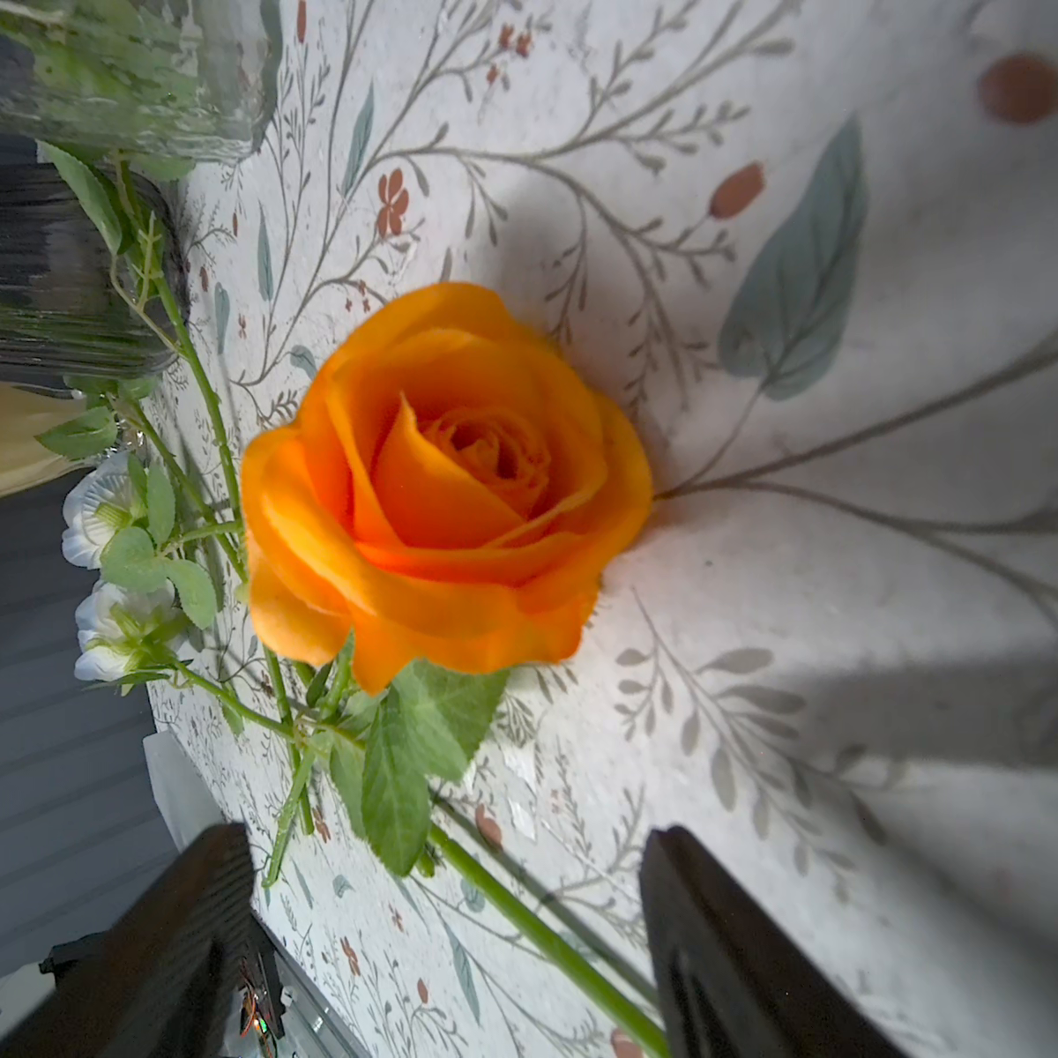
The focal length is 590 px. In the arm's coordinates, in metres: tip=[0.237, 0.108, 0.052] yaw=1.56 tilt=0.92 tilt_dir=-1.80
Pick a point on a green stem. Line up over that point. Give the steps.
Green stem: at (519, 916)
Spot straight below the gripper: (639, 736)
Offset right in the picture ≈ -0.027 m
Offset up in the picture ≈ -0.066 m
Picture right, in the arm's axes = (cos(yaw), sin(yaw)) = (cos(1.56), sin(1.56)) = (0.011, 1.000)
Picture up, in the arm's axes = (-sin(yaw), cos(yaw)) = (-1.000, 0.011)
Move = offset right × picture right + offset up × picture up = -0.027 × (0.011, 1.000) + (-0.066) × (-1.000, 0.011) = (0.066, -0.028) m
Goal = tip + move = (0.237, 0.108) + (0.066, -0.028) = (0.303, 0.080) m
Length of the move = √(0.066² + (-0.028)²) = 0.072 m
Lined up before moving (within 0.02 m)? 0.072 ≥ 0.02, so no
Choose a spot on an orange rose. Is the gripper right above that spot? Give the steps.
Orange rose: at (450, 490)
Spot straight below the gripper: (639, 736)
Offset right in the picture ≈ -0.013 m
Offset up in the picture ≈ 0.052 m
Picture right, in the arm's axes = (cos(yaw), sin(yaw)) = (cos(1.56), sin(1.56)) = (0.011, 1.000)
Picture up, in the arm's axes = (-sin(yaw), cos(yaw)) = (-1.000, 0.011)
Move = offset right × picture right + offset up × picture up = -0.013 × (0.011, 1.000) + 0.052 × (-1.000, 0.011) = (-0.052, -0.012) m
Goal = tip + move = (0.237, 0.108) + (-0.052, -0.012) = (0.185, 0.096) m
Length of the move = √((-0.052)² + (-0.012)²) = 0.053 m
Lined up (within 0.02 m)? 0.053 ≥ 0.02, so no
